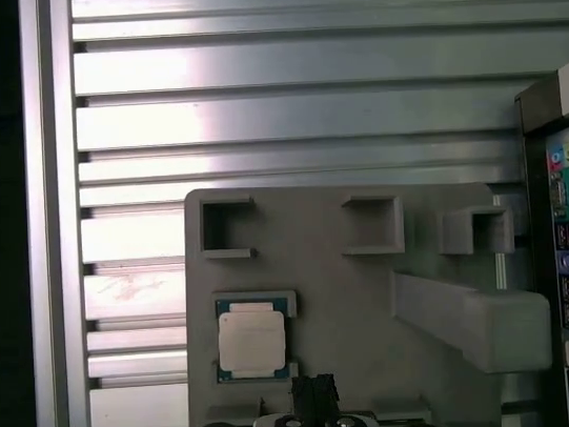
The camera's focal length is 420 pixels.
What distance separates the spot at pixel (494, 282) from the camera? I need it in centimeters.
It's about 29.2 centimeters away.

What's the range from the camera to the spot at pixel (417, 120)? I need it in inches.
It's roughly 11.9 inches from the lens.

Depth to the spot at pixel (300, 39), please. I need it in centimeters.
Somewhere near 30.6 centimeters.

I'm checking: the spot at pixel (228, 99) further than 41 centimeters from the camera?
No.

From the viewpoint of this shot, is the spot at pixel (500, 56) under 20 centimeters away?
No.

